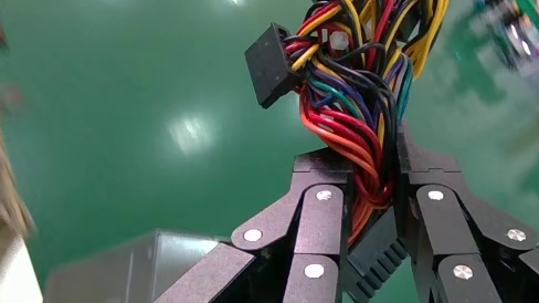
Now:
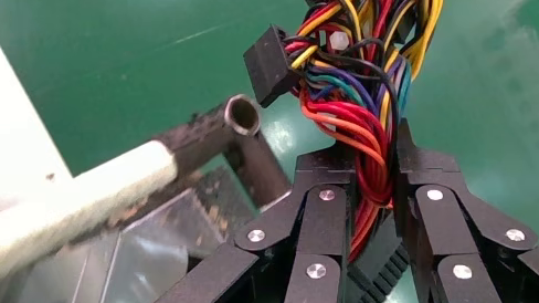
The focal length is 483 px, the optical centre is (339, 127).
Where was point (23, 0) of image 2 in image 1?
[62, 203]
